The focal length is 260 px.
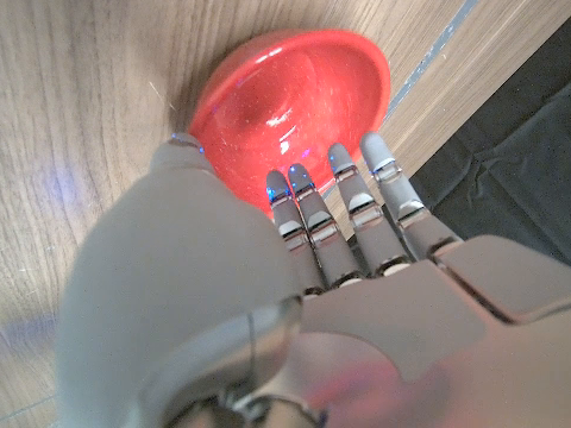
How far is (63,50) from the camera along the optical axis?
14.2 centimetres

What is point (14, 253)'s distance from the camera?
0.23m

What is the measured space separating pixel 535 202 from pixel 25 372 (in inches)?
30.43

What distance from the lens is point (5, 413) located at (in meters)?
0.46

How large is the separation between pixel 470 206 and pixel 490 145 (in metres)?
0.10

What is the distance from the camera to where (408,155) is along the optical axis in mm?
449

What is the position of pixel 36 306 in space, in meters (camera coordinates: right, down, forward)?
(-0.242, 0.084, 0.288)

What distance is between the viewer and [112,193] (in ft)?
0.73

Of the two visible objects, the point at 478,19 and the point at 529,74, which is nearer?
the point at 478,19

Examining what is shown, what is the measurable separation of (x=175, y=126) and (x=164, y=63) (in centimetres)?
4.2

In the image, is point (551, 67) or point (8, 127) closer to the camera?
point (8, 127)

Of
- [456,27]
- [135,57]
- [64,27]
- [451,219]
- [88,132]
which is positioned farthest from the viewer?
[451,219]

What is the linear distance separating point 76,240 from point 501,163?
0.58m

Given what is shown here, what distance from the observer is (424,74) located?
0.943 ft

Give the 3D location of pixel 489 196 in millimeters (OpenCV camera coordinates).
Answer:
(364, -28, 433)

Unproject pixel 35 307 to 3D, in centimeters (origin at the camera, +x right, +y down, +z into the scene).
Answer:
(-24.3, 8.5, 28.9)

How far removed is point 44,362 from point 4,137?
1.182 ft

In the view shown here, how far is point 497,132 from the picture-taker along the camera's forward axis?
1.358ft

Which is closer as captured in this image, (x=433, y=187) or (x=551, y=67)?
(x=551, y=67)

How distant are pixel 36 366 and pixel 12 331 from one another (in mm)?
129

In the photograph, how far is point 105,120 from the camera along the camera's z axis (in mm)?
177

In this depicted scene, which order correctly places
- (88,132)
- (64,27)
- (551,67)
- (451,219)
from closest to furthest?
(64,27)
(88,132)
(551,67)
(451,219)

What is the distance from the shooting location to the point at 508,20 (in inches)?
11.11
